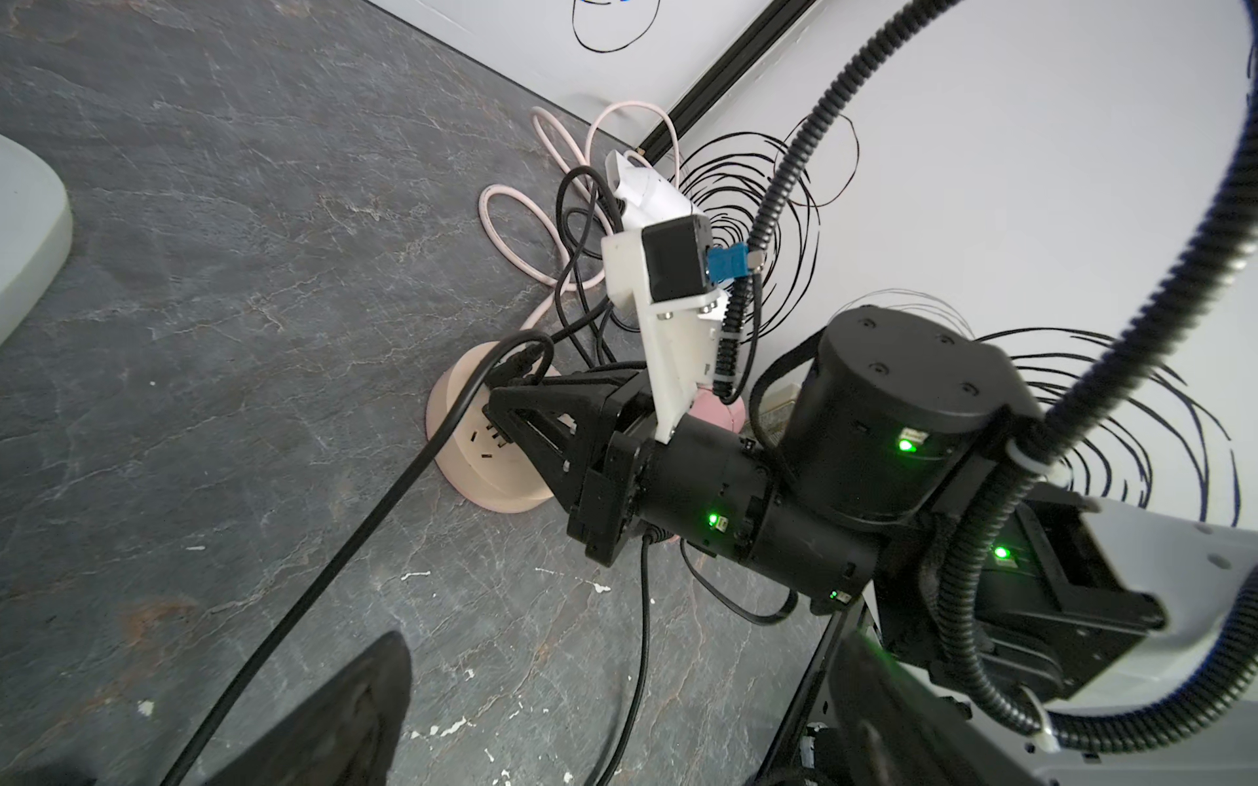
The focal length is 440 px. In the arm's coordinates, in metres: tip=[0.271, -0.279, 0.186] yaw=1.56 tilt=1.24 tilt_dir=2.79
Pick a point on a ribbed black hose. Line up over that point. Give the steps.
Ribbed black hose: pixel (1006, 489)
Going straight down, the gripper lands at: (346, 698)
Gap right in the image ~ 0.096 m
Gap up in the image ~ 0.042 m
Image right, in the arm's axes = (cos(yaw), sin(yaw)) = (cos(1.56), sin(1.56)) = (0.011, 1.000)
Image up, in the arm's axes = (-sin(yaw), cos(yaw)) = (-1.000, 0.011)
Move = gap right * image right + gap up * image up = 0.096 * (0.011, 1.000) + 0.042 * (-1.000, 0.011) = (-0.041, 0.096) m
Goal = tip + move = (0.271, -0.279) + (-0.041, 0.096) = (0.230, -0.183) m
Distance to move = sqrt((-0.041)**2 + 0.096**2) = 0.104 m
Lined up to begin with (within 0.02 m)? 0.104 >= 0.02, so no
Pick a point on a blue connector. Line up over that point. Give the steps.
Blue connector: pixel (727, 260)
Going straight down, the gripper lands at: (346, 698)
Gap right in the image ~ 0.040 m
Gap up in the image ~ 0.140 m
Image right, in the arm's axes = (cos(yaw), sin(yaw)) = (cos(1.56), sin(1.56)) = (0.011, 1.000)
Image up, in the arm's axes = (-sin(yaw), cos(yaw)) = (-1.000, 0.011)
Move = gap right * image right + gap up * image up = 0.040 * (0.011, 1.000) + 0.140 * (-1.000, 0.011) = (-0.140, 0.042) m
Goal = tip + move = (0.271, -0.279) + (-0.140, 0.042) = (0.131, -0.237) m
Distance to move = sqrt((-0.140)**2 + 0.042**2) = 0.146 m
Lined up to begin with (within 0.02 m)? 0.146 >= 0.02, so no
